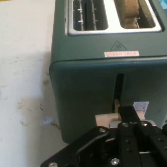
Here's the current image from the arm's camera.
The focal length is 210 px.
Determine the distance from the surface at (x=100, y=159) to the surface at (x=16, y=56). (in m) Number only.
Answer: 0.334
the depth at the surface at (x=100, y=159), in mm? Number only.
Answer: 136
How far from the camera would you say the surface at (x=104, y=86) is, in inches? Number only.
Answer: 7.7
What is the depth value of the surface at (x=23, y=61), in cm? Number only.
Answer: 41.1
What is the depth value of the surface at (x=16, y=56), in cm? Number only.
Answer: 42.1
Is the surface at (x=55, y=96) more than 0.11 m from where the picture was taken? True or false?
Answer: true
